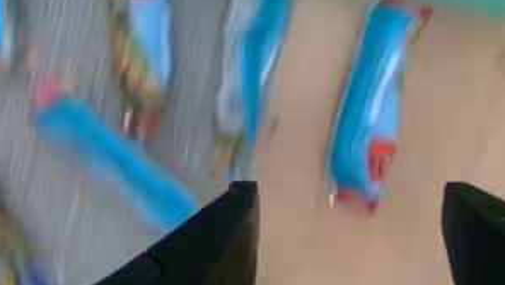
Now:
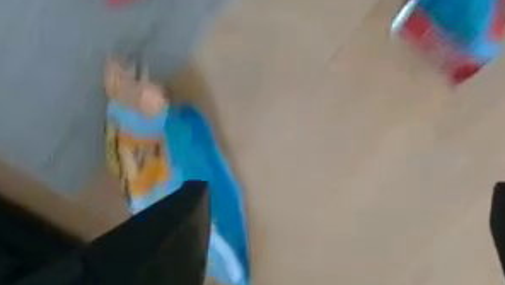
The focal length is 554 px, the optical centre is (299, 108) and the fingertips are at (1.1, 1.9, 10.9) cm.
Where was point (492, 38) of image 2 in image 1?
[373, 180]
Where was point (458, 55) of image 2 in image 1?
[364, 197]
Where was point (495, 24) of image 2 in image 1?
[372, 173]
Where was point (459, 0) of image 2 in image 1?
[348, 171]
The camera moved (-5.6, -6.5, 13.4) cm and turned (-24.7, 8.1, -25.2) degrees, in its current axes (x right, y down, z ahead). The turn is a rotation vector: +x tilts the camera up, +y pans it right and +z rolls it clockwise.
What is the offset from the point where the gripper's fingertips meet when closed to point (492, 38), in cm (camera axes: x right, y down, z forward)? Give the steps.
Match in image 1: (373, 180)
Lens distortion: small
Without the rotation = (373, 180) rotated by (24.7, -8.1, 25.2) degrees = (311, -48)
Disparity in x = 311 - 492 = -181 px
Pixels from centre = 311 - 299 = 12 px
Depth = (focal length × move right - pixels from centre × move ahead) / disparity = (554 × (-5.6) - 12 × 13.4) / (-181) = (-3102.4 - 160.8) / (-181) = -3263.2 / (-181) = 18.0 cm
Right of the camera = (x - centre x) × depth / focal length = (492 - 299) × 18.0 / 554 = 6.3 cm
Down from the camera = (y - centre y) × depth / focal length = (38 - 108) × 18.0 / 554 = -2.3 cm
Offset = (right, down, depth) - fingertips = (6.3, -2.3, 18.0) - (1.1, 1.9, 10.9) = (5.2, -4.2, 7.1) cm
Between the fingers? no
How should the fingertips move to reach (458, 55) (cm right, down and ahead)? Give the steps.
Match in image 1: (364, 197)
Lens distortion: small
Without the rotation = (364, 197) rotated by (24.7, -8.1, 25.2) degrees = (296, -36)
Disparity in x = 296 - 458 = -162 px
Pixels from centre = 296 - 299 = -3 px
Depth = (focal length × move right - pixels from centre × move ahead) / disparity = (554 × (-5.6) - (-3) × 13.4) / (-162) = (-3102.4 - (-40.2)) / (-162) = -3062.2 / (-162) = 18.9 cm
Right of the camera = (x - centre x) × depth / focal length = (458 - 299) × 18.9 / 554 = 5.4 cm
Down from the camera = (y - centre y) × depth / focal length = (55 - 108) × 18.9 / 554 = -1.8 cm
Offset = (right, down, depth) - fingertips = (5.4, -1.8, 18.9) - (1.1, 1.9, 10.9) = (4.3, -3.7, 8.0) cm
Between the fingers? no
